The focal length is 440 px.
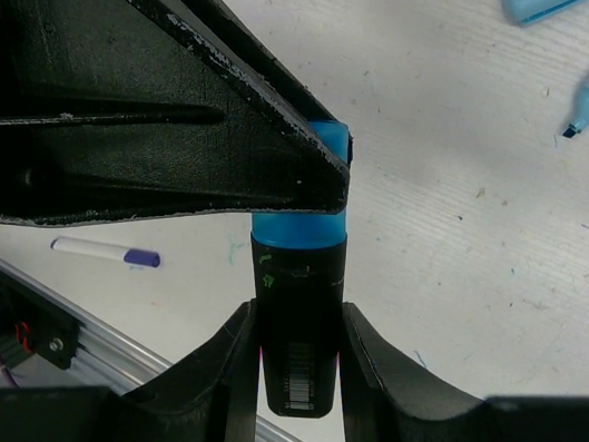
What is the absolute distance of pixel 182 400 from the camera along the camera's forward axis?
3.04 inches

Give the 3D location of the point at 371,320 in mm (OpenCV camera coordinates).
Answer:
(57, 73, 323)

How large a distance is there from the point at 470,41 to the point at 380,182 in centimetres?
9.8

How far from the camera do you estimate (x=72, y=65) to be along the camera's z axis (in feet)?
0.299

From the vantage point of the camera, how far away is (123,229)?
395mm

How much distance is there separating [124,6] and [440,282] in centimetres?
26.0

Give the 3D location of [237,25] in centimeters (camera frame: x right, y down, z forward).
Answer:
(-1.4, -4.8, 10.8)

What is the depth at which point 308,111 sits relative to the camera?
0.375ft

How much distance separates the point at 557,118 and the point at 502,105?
0.030 m

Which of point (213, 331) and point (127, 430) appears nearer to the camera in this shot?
point (127, 430)

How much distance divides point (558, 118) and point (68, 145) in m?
0.244

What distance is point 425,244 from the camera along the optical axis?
290mm

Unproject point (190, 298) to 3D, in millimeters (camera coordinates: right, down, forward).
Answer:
(-91, 69, 388)

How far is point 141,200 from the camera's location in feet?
0.330

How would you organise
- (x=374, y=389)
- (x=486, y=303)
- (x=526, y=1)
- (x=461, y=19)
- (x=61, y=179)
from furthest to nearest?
(x=486, y=303) > (x=461, y=19) > (x=526, y=1) > (x=61, y=179) > (x=374, y=389)

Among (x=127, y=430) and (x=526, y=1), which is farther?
(x=526, y=1)

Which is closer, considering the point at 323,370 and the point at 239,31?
the point at 239,31

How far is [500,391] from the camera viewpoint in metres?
0.301

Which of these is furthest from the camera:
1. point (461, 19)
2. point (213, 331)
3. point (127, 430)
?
point (213, 331)

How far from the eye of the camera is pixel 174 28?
0.278 ft

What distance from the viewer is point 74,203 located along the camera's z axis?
9.9cm

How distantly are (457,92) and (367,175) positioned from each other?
7.4 cm

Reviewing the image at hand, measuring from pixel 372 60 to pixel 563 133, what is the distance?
4.61 inches
